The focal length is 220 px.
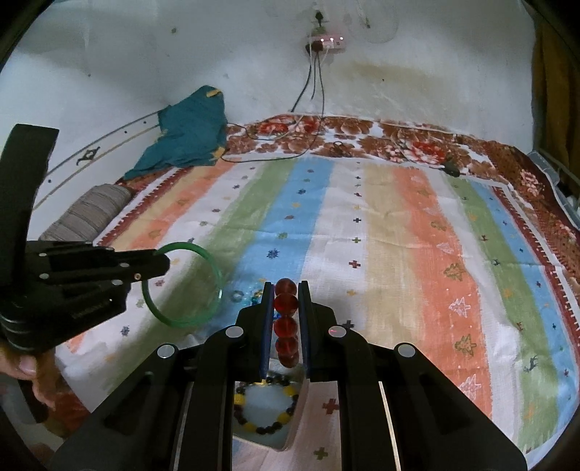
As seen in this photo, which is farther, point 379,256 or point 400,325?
point 379,256

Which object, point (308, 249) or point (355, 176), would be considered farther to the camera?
point (355, 176)

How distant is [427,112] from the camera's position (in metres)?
0.740

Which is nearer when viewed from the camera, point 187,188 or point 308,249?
point 308,249

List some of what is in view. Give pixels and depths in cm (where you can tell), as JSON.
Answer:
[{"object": "teal cloth", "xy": [189, 130], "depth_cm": 83.8}, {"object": "red bead bracelet", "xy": [286, 322]}, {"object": "green bangle", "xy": [185, 286]}, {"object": "tray", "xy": [290, 428], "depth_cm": 17.2}]

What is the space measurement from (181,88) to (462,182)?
1.416 m

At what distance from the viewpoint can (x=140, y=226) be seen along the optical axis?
0.509m

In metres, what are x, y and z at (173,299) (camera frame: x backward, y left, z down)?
(-0.323, 0.193, 0.104)

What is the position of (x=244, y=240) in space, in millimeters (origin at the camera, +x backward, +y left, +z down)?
(-430, 89, 8)

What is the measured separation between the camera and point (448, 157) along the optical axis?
0.649 m

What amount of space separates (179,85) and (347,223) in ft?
4.026

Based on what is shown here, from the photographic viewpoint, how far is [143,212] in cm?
56.6

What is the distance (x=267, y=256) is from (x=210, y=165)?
0.543 m

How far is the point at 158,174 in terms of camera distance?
769 millimetres

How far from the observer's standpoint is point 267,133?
92.4 cm

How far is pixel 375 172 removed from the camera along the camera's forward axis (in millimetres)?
616

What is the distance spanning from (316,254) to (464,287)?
274 millimetres

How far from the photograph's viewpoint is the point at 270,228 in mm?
453
